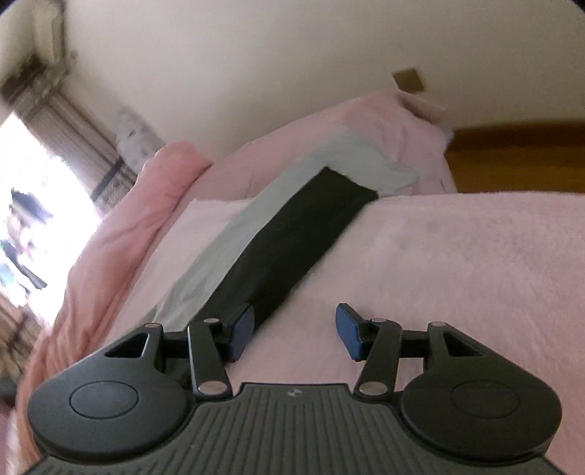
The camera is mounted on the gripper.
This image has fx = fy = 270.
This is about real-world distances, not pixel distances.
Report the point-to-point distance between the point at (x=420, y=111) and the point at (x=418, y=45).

Roughly 0.51 m.

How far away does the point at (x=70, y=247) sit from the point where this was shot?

Roughly 2.29 m.

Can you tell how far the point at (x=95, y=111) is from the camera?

Roughly 1.71 m.

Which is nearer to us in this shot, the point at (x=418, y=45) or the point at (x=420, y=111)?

The point at (x=420, y=111).

